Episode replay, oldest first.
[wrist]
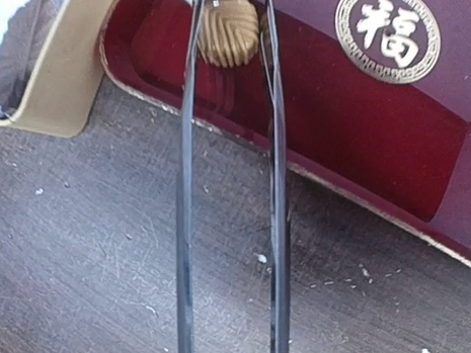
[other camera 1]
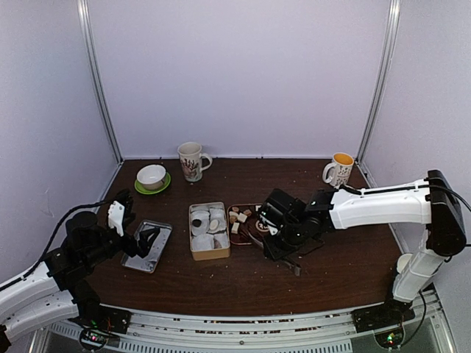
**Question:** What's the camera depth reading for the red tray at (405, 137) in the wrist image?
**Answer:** Approximately 0.146 m.

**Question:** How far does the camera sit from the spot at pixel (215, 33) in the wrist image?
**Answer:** I'd estimate 0.144 m.

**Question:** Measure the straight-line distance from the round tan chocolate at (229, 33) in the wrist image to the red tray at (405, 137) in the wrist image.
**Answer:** The distance is about 0.093 m.

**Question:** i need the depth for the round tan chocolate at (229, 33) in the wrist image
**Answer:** It's roughly 0.144 m from the lens.

